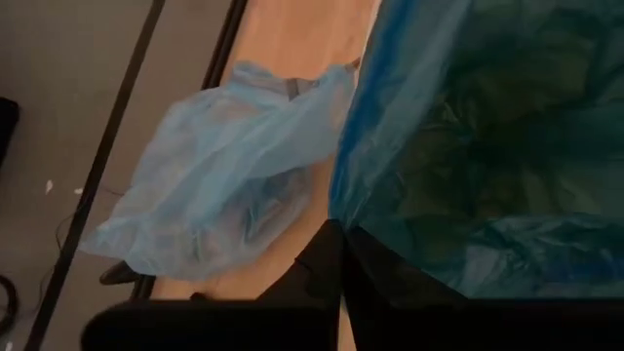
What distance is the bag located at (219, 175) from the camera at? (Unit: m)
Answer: The scene depth at the bag located at (219, 175) is 0.37 meters.
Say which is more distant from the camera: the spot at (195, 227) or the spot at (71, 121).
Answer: Checking the spot at (195, 227) against the spot at (71, 121), the farther from the camera turns out to be the spot at (71, 121).
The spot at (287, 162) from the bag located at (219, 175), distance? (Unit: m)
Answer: The spot at (287, 162) and the bag located at (219, 175) sit about 0.08 meters from each other.
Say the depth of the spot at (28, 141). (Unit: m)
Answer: The distance between the camera and the spot at (28, 141) comes out to 1.68 meters.
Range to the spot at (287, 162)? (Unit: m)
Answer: In this image, the depth of the spot at (287, 162) is roughly 0.39 meters.
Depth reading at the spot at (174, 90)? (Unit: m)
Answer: Looking through the camera, the spot at (174, 90) is about 1.62 meters away.
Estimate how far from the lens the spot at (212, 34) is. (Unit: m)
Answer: The depth of the spot at (212, 34) is 1.66 meters.
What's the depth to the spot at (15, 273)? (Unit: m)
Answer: Looking through the camera, the spot at (15, 273) is about 1.52 meters away.
